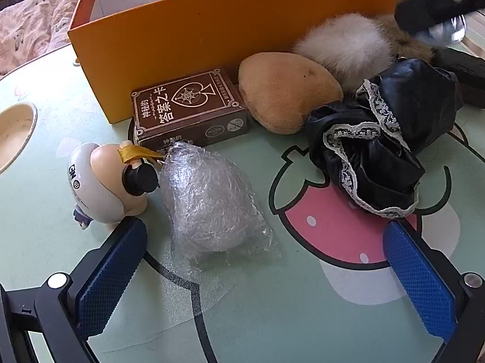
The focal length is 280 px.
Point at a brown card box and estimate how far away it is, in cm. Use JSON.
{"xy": [200, 109], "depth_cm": 13.4}
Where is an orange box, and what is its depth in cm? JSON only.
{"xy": [152, 21], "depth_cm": 12.0}
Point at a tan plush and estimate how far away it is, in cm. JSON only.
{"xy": [281, 86], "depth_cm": 12.9}
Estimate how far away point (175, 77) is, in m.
0.151
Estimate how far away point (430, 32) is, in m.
0.100
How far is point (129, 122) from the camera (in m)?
0.155
